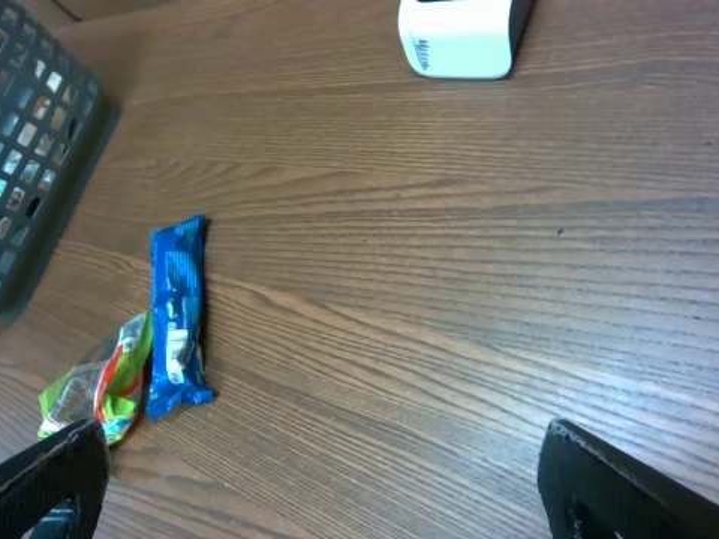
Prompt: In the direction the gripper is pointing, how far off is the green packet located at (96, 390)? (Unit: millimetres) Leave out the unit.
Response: 259

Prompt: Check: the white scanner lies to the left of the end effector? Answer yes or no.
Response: No.

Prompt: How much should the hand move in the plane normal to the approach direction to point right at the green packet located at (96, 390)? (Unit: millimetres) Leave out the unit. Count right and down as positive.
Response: (-193, 196)

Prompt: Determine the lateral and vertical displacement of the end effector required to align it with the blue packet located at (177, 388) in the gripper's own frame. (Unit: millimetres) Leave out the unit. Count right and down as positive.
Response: (-121, 189)

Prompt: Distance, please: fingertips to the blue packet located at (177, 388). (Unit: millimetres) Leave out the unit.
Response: 339

